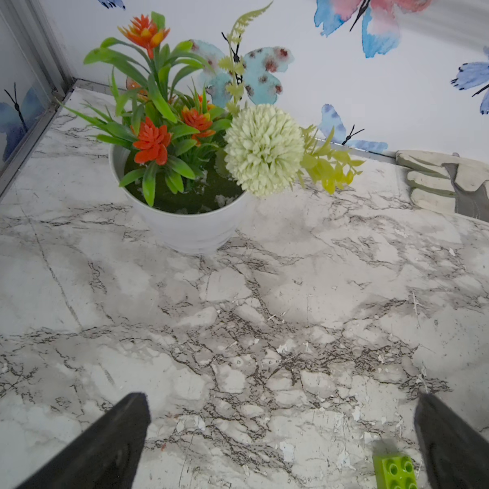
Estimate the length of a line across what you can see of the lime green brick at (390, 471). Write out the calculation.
Physical span ~ 3.6 cm
Edges: (375, 471), (413, 471)
Span in the image = 413 - 375 = 38 px
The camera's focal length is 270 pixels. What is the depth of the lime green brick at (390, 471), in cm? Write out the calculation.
Distance from the camera = focal length * physical span / span in the image = 270 * 3.6 / 38 = 25.6 cm
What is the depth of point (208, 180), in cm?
27.7
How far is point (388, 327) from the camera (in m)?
0.344
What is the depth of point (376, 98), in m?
0.425
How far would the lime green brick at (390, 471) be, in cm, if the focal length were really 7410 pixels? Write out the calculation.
Distance from the camera = focal length * physical span / span in the image = 7410 * 3.6 / 38 = 702.0 cm
